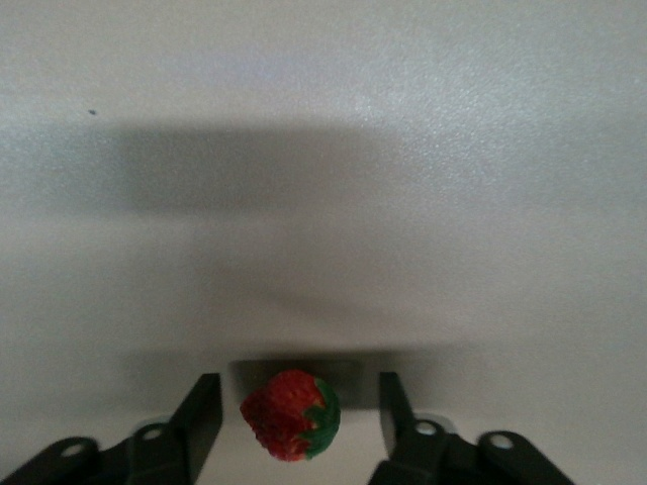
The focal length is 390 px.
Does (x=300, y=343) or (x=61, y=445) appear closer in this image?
(x=61, y=445)

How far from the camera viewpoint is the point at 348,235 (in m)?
0.145

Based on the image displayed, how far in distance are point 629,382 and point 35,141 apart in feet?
0.809

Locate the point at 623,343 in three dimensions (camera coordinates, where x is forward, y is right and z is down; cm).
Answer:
(15.3, 11.7, 3.9)

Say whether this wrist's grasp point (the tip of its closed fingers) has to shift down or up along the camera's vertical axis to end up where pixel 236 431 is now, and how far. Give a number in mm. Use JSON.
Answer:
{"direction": "down", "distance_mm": 21}

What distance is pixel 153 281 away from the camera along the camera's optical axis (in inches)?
5.96

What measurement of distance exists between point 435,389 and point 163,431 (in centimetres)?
10.4

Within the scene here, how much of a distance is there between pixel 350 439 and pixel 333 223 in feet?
0.311

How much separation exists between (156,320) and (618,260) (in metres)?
0.179

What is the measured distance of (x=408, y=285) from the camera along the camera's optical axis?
149mm

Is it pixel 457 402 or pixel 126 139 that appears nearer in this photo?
pixel 126 139

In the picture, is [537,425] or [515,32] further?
[537,425]

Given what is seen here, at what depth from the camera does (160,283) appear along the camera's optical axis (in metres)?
0.151

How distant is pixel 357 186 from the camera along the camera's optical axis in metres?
0.140

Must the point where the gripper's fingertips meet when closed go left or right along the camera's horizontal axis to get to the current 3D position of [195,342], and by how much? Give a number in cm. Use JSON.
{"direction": "left", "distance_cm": 4.2}

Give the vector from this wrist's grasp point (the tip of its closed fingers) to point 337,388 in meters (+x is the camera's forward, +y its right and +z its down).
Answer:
(-0.002, 0.015, 0.000)

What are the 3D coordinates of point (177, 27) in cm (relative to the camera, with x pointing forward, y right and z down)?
(12.9, -4.9, -7.2)

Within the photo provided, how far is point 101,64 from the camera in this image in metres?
0.132

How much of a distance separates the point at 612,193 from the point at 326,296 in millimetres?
110

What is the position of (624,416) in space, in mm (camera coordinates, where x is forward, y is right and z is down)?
(161, 124, 72)

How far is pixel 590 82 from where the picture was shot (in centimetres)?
13.0

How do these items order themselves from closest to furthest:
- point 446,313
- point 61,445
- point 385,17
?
1. point 61,445
2. point 385,17
3. point 446,313

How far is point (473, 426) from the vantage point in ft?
0.540

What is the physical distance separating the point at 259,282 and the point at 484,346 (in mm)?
92

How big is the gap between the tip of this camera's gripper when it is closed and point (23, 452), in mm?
128

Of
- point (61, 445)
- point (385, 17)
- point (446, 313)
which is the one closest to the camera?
point (61, 445)

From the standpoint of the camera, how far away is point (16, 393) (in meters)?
0.165
